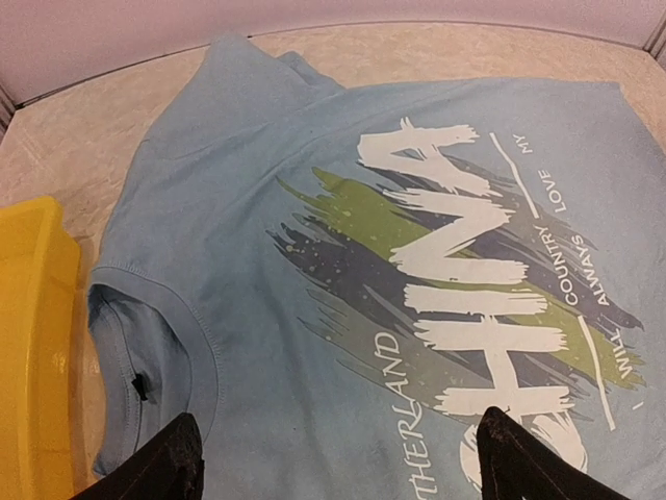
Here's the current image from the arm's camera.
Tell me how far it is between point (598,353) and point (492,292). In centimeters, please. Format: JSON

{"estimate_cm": 10.6}

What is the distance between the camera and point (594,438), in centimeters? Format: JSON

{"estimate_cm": 20.0}

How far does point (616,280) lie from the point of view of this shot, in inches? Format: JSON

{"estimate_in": 10.0}

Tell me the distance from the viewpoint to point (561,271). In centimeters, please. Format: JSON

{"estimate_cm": 25.8}

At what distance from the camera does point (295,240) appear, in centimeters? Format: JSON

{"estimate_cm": 27.0}

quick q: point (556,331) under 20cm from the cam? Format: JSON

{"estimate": false}

